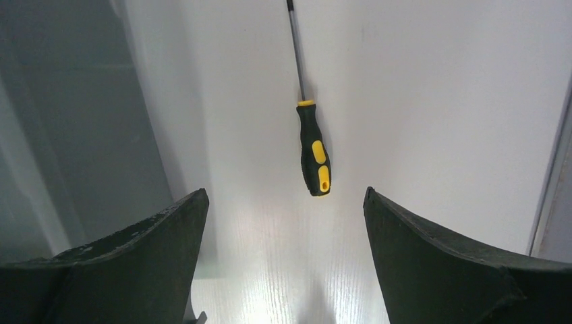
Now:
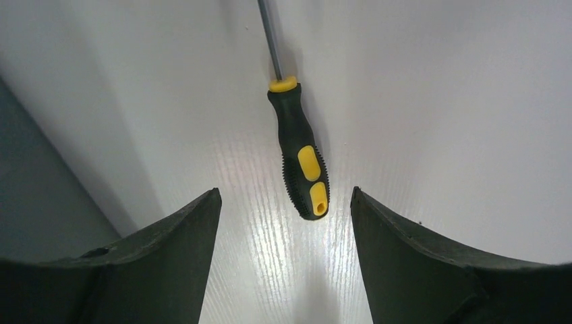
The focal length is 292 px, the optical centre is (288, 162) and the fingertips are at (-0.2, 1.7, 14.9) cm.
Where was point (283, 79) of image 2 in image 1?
[306, 100]
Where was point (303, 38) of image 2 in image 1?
[319, 79]
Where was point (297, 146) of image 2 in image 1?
[312, 139]
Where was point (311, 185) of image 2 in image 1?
[319, 166]
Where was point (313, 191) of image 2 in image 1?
[320, 171]
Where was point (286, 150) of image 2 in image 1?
[304, 142]
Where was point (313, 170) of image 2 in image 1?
[321, 156]
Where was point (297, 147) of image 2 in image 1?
[311, 140]
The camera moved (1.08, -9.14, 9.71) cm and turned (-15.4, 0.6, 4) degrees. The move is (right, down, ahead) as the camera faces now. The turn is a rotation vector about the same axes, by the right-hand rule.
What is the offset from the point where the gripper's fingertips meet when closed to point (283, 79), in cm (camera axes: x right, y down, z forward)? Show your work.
In image 1: (306, 100)
Lens distortion: small
With the camera's turn undone = (306, 100) rotated by (15.4, -0.6, -4) degrees = (297, 10)
Disparity in y = 10 - 79 = -69 px
Pixels from centre = 10 - 162 = -152 px
Depth = (focal length * move down - pixels from centre * move ahead) / disparity = (292 * (-9.14) - (-152) * 9.71) / (-69) = (-2668.88 - (-1475.92)) / (-69) = -1192.96 / (-69) = 17.3 cm
Right of the camera = (x - centre x) * depth / focal length = (283 - 288) * 17.3 / 292 = -0.3 cm
Down from the camera = (y - centre y) * depth / focal length = (79 - 162) * 17.3 / 292 = -4.9 cm
From the fingertips = (right, down, depth) - fingertips = (-0.3, -4.9, 17.3) - (-0.2, 1.7, 14.9) = (-0.1, -6.6, 2.4) cm
Would closing now pinch that exact spot? no
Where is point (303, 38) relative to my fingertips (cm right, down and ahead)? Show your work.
In image 1: (319, 79)
Lens distortion: small
With the camera's turn undone = (319, 79) rotated by (15.4, -0.6, -4) degrees = (310, -17)
Disparity in y = -17 - 38 = -55 px
Pixels from centre = -17 - 162 = -179 px
Depth = (focal length * move down - pixels from centre * move ahead) / disparity = (292 * (-9.14) - (-179) * 9.71) / (-55) = (-2668.88 - (-1738.09)) / (-55) = -930.79 / (-55) = 16.9 cm
Right of the camera = (x - centre x) * depth / focal length = (303 - 288) * 16.9 / 292 = 0.9 cm
Down from the camera = (y - centre y) * depth / focal length = (38 - 162) * 16.9 / 292 = -7.2 cm
From the fingertips = (right, down, depth) - fingertips = (0.9, -7.2, 16.9) - (-0.2, 1.7, 14.9) = (1.1, -8.9, 2.0) cm
Would closing now pinch that exact spot? no
